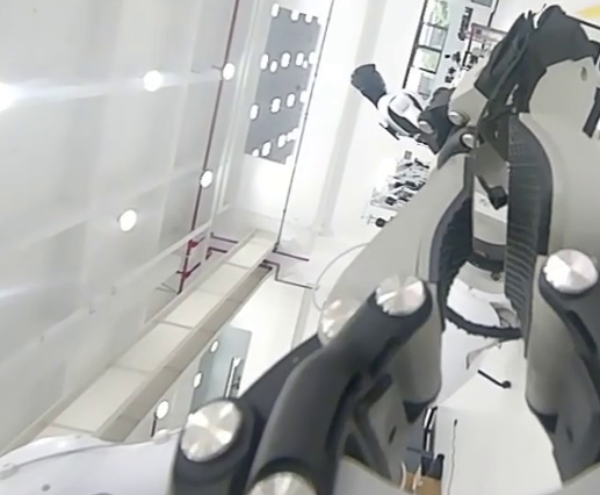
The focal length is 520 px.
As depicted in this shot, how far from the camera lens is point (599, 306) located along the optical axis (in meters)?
0.073

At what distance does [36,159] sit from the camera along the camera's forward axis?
5.569 meters

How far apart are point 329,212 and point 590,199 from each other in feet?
25.439

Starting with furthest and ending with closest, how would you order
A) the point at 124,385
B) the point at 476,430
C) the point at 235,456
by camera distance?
the point at 124,385
the point at 476,430
the point at 235,456

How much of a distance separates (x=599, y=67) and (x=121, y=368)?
283.64 inches

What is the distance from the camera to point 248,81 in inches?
300.62

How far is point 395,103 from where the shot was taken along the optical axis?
2.909 m

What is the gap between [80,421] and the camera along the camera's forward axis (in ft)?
21.824

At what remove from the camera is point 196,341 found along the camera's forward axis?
23.654 feet

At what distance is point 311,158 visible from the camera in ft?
25.423

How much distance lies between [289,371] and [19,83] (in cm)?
578.7

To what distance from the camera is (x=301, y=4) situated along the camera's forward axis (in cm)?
736.9

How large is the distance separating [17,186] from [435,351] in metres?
5.919

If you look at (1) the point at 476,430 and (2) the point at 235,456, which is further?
(1) the point at 476,430

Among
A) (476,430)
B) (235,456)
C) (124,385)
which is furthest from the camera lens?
(124,385)

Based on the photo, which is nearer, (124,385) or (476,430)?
(476,430)

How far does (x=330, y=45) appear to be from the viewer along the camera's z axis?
24.212 feet

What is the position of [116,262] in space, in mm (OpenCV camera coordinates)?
(-1831, 65, 6810)

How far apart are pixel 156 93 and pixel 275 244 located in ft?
8.583

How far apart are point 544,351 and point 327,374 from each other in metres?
0.035

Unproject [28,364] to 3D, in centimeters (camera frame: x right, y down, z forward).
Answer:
(-226.1, 95.1, 614.4)

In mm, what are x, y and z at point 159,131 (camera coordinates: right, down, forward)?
(-1515, -1404, 6761)
